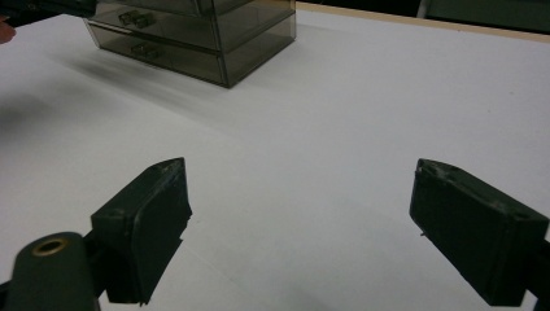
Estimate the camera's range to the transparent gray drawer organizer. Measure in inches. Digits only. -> 9.7
